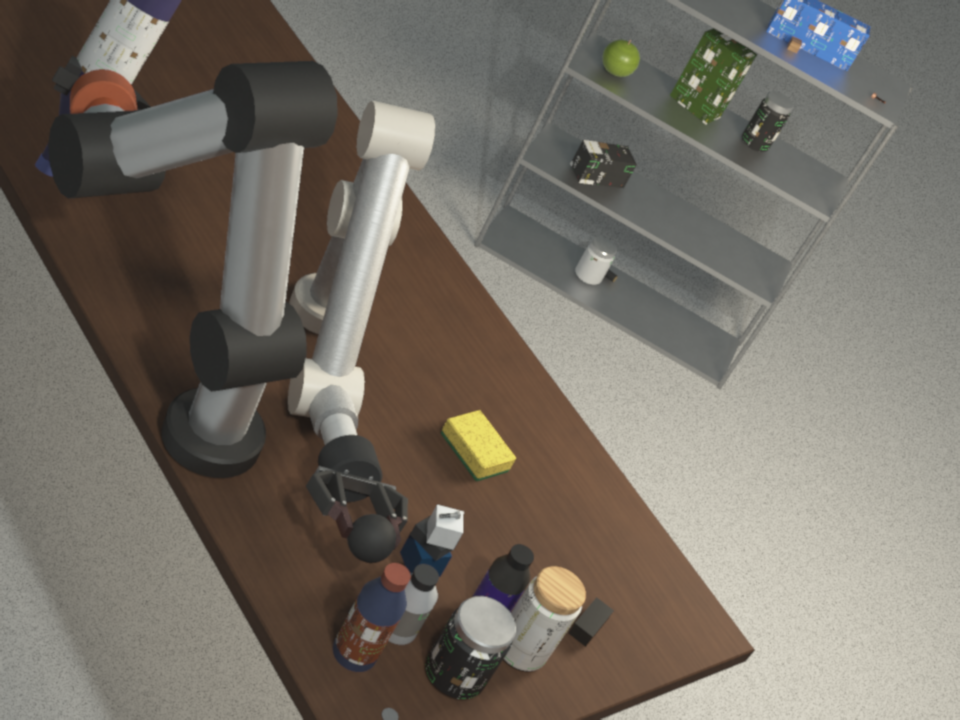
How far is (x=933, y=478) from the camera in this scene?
3.671 m

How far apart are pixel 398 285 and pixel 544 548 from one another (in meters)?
0.484

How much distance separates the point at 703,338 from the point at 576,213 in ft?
1.456

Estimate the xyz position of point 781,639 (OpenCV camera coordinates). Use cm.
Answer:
(57.6, 53.4, 313.9)

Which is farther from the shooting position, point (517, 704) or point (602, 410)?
point (602, 410)

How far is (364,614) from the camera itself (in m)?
1.824

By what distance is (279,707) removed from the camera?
2.616 metres

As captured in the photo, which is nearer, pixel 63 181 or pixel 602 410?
pixel 63 181

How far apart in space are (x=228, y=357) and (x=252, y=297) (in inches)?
2.89

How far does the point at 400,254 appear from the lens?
2.446 metres

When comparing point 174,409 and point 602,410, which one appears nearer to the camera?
point 174,409

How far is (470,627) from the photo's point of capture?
1851 millimetres

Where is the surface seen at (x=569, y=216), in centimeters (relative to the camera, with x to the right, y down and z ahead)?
(21.0, -33.7, 386.1)

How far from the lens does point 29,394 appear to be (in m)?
2.878

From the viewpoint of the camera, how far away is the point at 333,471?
6.433 ft

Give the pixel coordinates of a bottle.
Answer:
(416, 603)

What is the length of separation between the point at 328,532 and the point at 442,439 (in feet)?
0.834

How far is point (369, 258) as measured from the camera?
6.826 ft

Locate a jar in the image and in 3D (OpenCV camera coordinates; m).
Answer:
(471, 647), at (-0.010, 0.323, 1.848)
